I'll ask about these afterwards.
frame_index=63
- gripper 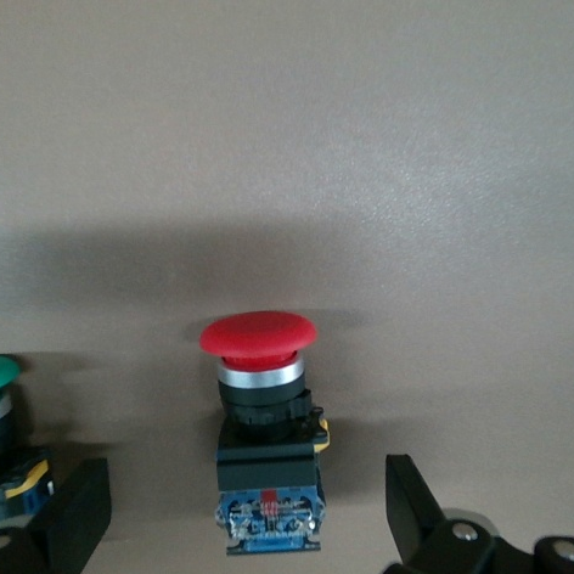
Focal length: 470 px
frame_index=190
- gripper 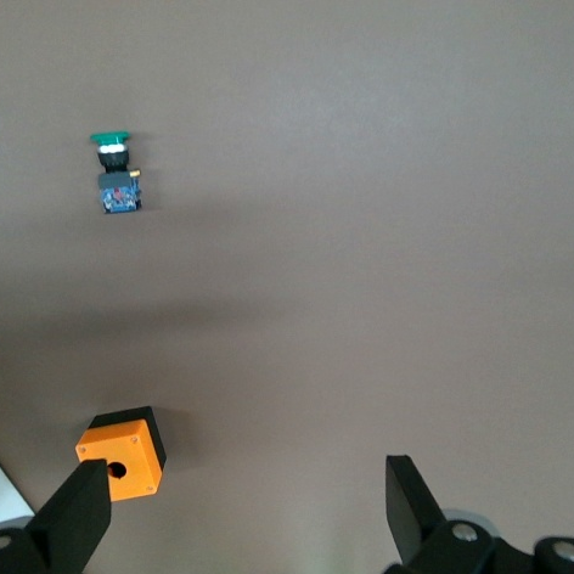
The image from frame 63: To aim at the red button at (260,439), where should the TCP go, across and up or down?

Right by 5 millimeters, up by 10 millimeters.

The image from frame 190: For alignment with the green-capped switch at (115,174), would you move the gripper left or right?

Left.

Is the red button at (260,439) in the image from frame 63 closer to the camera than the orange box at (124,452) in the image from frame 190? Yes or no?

Yes.

